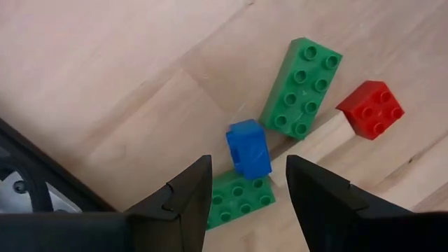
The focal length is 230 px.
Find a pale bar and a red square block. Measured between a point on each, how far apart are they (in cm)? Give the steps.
Pale bar: pixel (318, 140), depth ≈ 17.0 cm
Red square block: pixel (370, 108), depth ≈ 16.2 cm
Offset in the image plane ≈ 4.2 cm
Depth offset = 17.0 - 16.2 = 0.8 cm
Distance = √(offset in the image plane² + depth offset²) = √(4.2² + 0.8²) = 4.3 cm
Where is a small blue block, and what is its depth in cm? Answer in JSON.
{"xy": [249, 148], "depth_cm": 14.8}
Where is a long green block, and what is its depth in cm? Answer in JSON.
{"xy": [302, 88], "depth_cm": 15.3}
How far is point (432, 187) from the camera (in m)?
0.210
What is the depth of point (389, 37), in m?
0.169
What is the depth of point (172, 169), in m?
0.179
